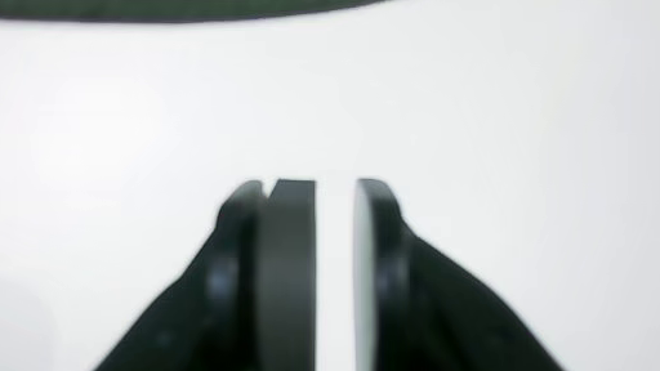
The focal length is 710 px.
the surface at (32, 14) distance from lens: 173 mm.
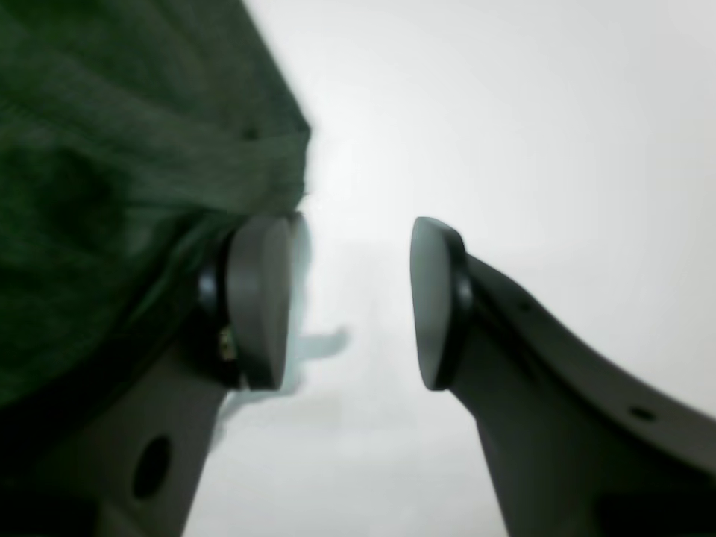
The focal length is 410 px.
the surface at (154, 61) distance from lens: 138 mm.
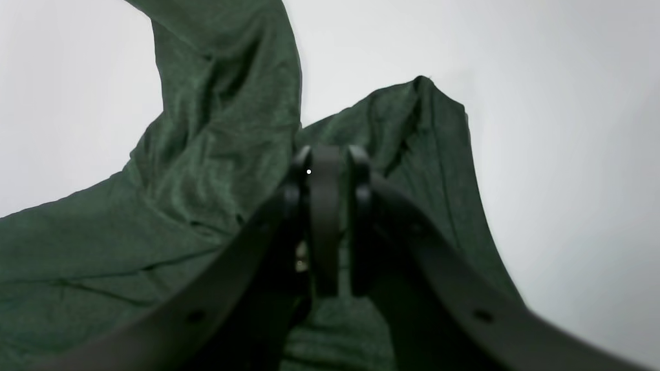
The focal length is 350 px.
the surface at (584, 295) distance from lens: 173 mm.
